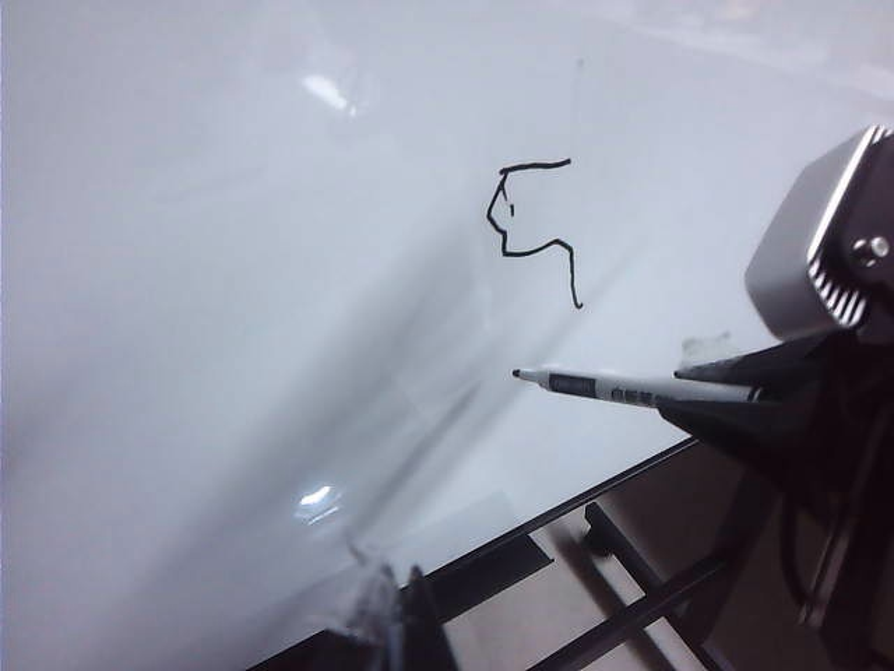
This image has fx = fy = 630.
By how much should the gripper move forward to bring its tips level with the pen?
18.9cm.
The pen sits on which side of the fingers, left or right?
Right.
